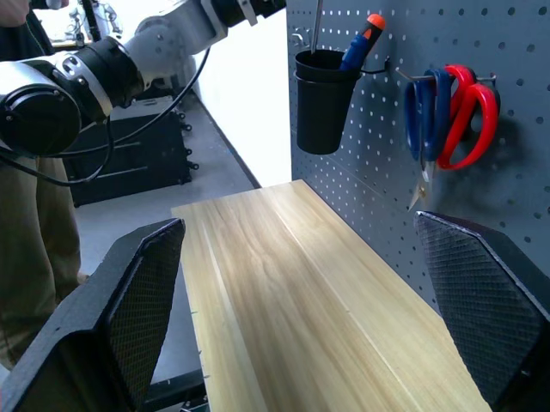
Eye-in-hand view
Query: Tell me if the spot at (276,342) is nearer to the camera than 20 centimeters.
Result: no
Query: Does the spot at (491,119) lie farther from the camera than the spot at (383,257)?
Result: no
Query: Which sits closer to the camera, the spot at (447,310) or the spot at (212,29), in this frame? Use a full sentence.
Result: Of the spot at (447,310) and the spot at (212,29), the camera is closer to the spot at (447,310).
